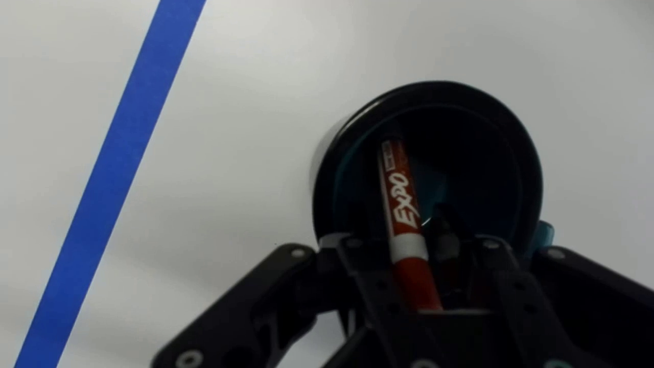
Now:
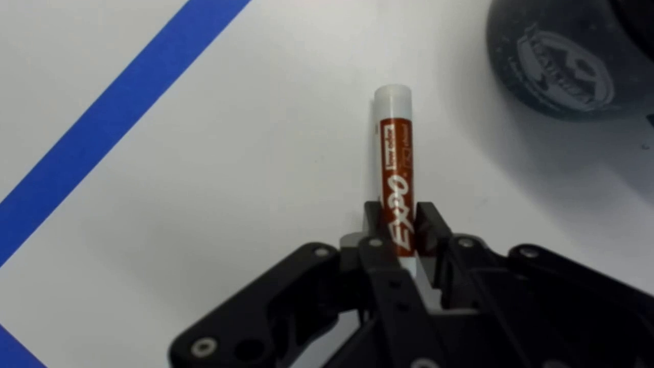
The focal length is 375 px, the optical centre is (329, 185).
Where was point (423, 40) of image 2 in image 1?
[271, 190]
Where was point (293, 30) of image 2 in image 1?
[168, 219]
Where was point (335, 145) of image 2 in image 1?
hidden
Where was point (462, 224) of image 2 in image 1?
hidden
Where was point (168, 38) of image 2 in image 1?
[69, 261]
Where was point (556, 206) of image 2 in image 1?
hidden
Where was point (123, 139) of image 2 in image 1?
[67, 348]
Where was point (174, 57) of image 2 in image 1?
[81, 273]
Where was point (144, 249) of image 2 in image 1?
out of view
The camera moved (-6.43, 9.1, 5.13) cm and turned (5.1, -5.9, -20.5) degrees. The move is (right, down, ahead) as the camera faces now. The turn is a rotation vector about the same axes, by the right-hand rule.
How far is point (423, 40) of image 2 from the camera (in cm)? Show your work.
Same point in image 1: (271, 190)
Lens distortion: small
Corrected for the turn = (271, 190) rotated by (-5.1, 5.9, 20.5) degrees = (305, 209)
Shift in y = 209 - 40 = 169 px
Pixels from centre = 209 - 185 = 24 px
Depth = (focal length × move down - pixels from centre × move ahead) / shift = (375 × 9.1 - 24 × 5.13) / 169 = (3412.5 - 123.12) / 169 = 3289.38 / 169 = 19.5 cm
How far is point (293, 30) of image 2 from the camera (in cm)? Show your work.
Same point in image 1: (168, 219)
Lens distortion: small
Corrected for the turn = (168, 219) rotated by (-5.1, 5.9, 20.5) degrees = (203, 200)
Shift in y = 200 - 30 = 170 px
Pixels from centre = 200 - 185 = 15 px
Depth = (focal length × move down - pixels from centre × move ahead) / shift = (375 × 9.1 - 15 × 5.13) / 170 = (3412.5 - 76.95) / 170 = 3335.55 / 170 = 19.6 cm
